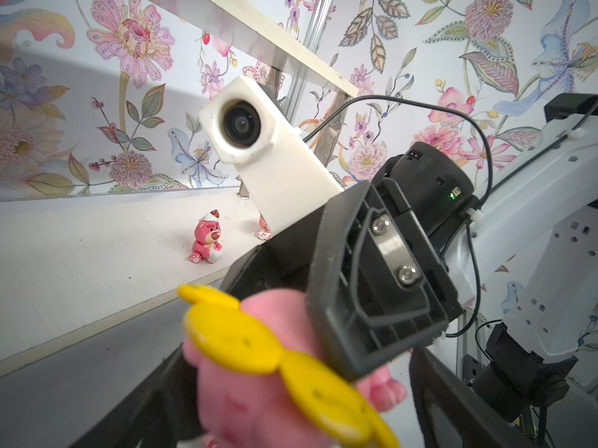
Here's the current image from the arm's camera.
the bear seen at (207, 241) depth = 34.7 centimeters.
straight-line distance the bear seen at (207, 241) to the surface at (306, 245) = 25.8 centimeters.
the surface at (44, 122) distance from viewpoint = 44.1 centimeters.
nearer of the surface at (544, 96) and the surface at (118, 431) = The surface at (118, 431).
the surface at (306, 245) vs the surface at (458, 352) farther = The surface at (458, 352).
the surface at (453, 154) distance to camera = 65.6 centimeters.
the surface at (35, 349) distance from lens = 20.7 centimeters.
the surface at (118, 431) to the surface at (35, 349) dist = 22.8 centimeters.
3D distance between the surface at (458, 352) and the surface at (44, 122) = 88.7 centimeters.
